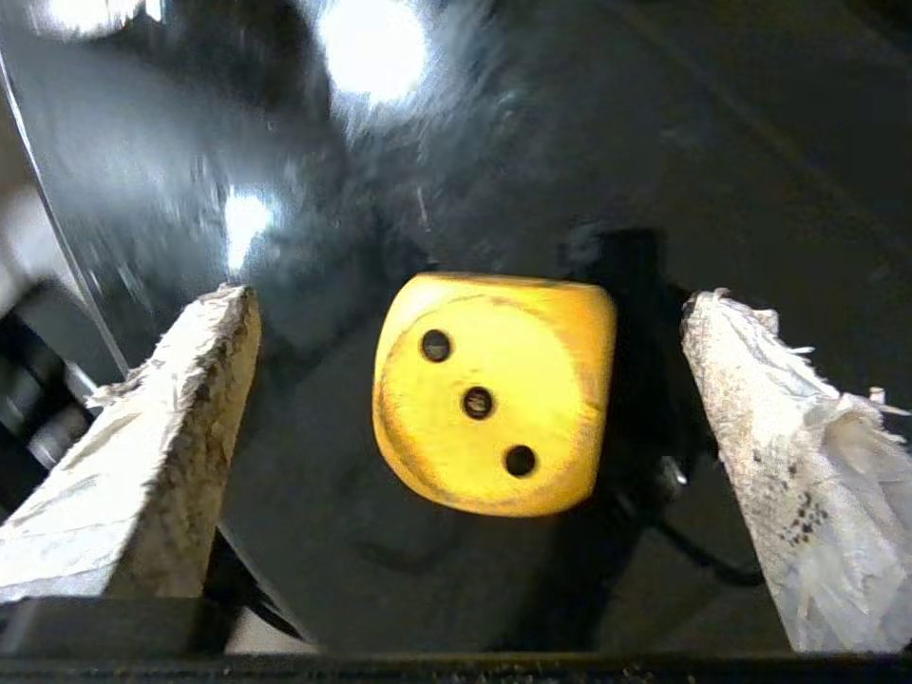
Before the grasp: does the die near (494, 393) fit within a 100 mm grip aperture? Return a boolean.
true
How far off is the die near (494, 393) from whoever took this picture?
4.8 in
